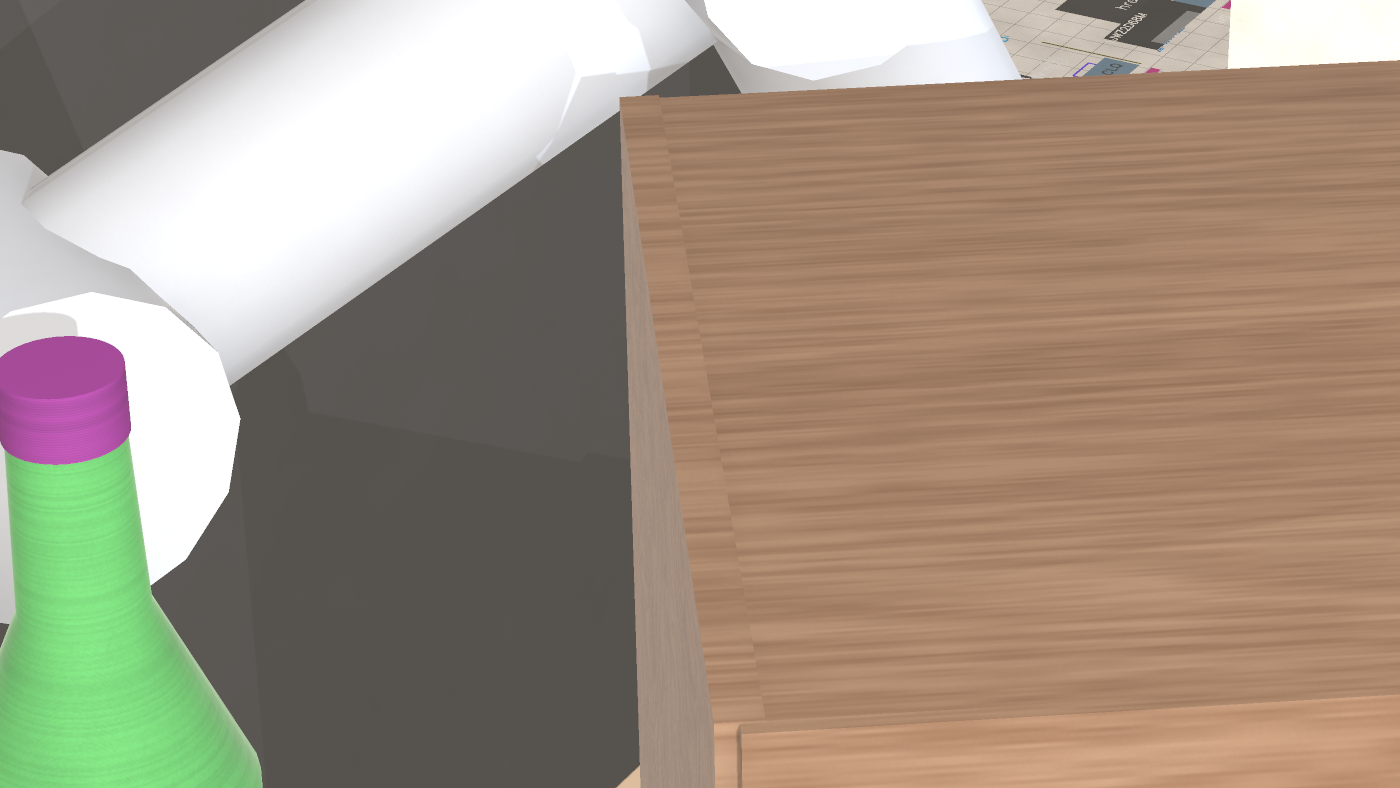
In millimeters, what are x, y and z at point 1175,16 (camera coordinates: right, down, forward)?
(417, -331, 3607)

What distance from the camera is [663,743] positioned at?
0.973 m

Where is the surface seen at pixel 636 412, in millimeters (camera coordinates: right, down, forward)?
(-16, 5, 1018)

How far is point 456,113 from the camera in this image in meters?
1.053

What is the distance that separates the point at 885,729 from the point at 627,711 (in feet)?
3.334

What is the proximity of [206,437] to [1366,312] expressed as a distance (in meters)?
0.300

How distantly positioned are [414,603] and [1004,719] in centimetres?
84.8

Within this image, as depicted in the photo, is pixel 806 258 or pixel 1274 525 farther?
pixel 806 258

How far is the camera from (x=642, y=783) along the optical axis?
110.2 cm

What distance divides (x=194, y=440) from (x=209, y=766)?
0.098 metres

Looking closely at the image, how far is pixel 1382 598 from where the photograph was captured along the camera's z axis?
0.807m

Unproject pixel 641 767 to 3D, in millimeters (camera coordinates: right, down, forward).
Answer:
(-16, 100, 1103)

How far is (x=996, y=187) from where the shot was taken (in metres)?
0.969

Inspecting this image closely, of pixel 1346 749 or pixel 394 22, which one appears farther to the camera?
pixel 394 22

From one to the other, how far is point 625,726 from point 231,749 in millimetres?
809

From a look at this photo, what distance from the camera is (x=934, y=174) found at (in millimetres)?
976

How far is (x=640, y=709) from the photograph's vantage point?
1089 mm

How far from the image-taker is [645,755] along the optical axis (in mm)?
1074

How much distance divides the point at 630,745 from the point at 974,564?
983mm

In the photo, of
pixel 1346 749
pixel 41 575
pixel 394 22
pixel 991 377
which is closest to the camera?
pixel 1346 749

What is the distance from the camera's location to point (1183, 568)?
0.818 m

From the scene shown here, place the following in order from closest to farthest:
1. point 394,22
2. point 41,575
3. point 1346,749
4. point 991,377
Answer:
point 1346,749 → point 991,377 → point 41,575 → point 394,22
